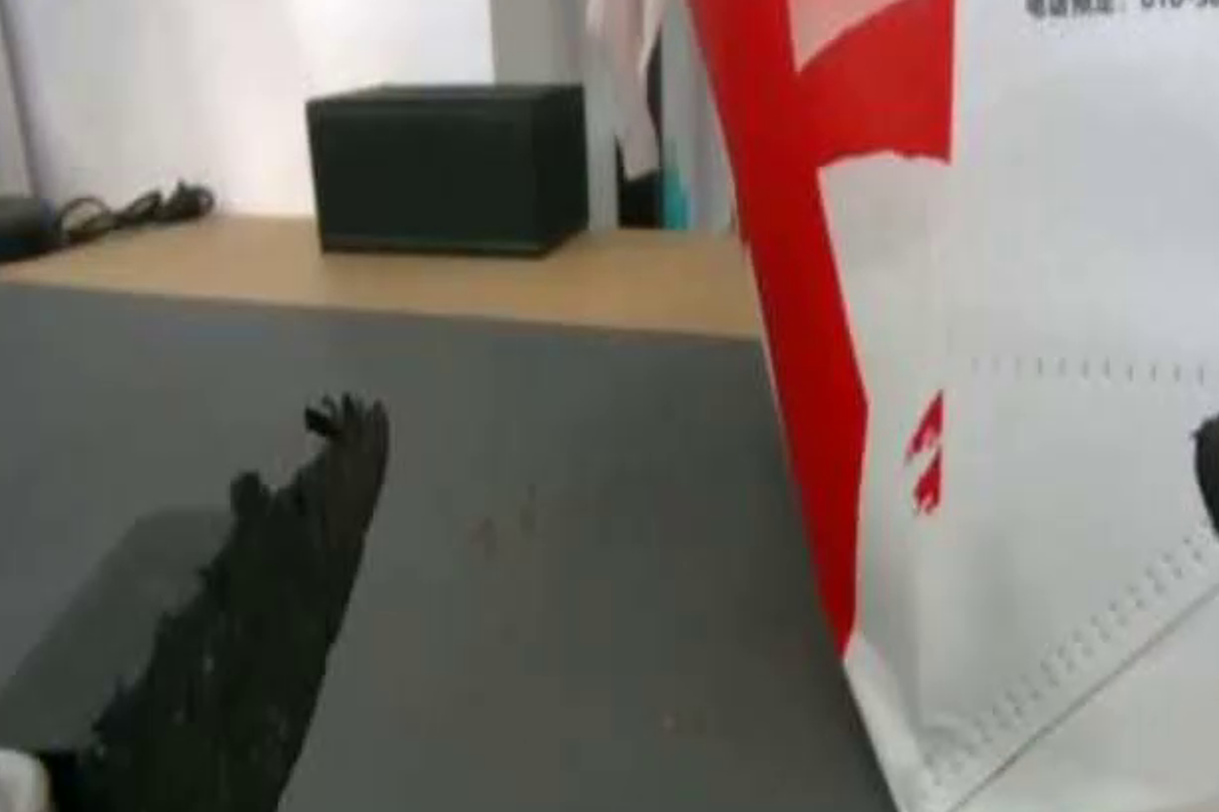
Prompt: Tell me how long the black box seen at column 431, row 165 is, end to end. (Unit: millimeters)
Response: ~227mm

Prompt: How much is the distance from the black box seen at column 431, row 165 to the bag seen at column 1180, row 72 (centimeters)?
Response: ~66.8cm

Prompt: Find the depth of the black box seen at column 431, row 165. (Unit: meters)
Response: ~0.785m

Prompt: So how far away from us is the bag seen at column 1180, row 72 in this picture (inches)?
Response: ~8.4in

